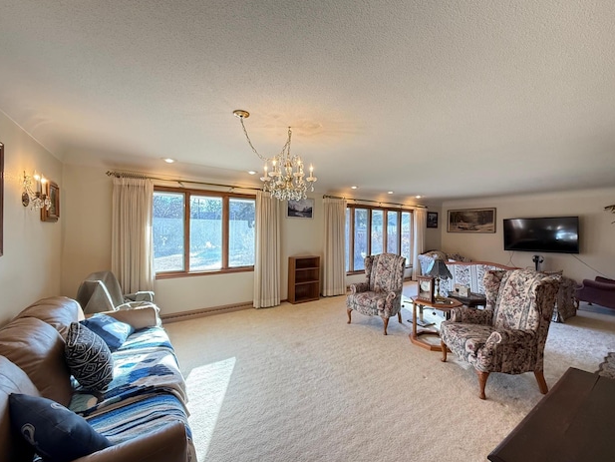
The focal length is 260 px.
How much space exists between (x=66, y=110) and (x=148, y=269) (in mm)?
2323

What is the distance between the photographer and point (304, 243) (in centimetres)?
550

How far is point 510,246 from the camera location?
6.61m

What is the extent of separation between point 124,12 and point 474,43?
1.59 metres

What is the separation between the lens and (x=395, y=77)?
1559mm

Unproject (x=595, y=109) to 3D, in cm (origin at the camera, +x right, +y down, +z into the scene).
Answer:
(210, -89, 192)

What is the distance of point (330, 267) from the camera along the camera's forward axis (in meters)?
5.71

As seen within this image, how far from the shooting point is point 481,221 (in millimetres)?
7333

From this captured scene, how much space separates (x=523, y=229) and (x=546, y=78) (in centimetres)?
627

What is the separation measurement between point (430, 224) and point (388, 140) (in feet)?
20.4

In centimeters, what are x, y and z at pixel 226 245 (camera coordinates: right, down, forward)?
(-143, 27, 462)

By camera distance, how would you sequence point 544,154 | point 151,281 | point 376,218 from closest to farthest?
point 544,154 → point 151,281 → point 376,218

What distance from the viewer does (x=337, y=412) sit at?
6.77 feet

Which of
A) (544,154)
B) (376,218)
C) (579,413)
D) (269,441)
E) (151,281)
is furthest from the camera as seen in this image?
(376,218)

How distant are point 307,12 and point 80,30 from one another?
3.46 ft

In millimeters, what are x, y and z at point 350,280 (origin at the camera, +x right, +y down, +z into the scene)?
(1033, 1208, 6324)

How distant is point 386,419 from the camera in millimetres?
1992

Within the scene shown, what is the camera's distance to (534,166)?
3.58m

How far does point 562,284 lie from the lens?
13.4 ft

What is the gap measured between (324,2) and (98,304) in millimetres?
3229

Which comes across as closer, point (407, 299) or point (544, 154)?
point (544, 154)

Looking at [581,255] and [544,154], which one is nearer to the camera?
[544,154]
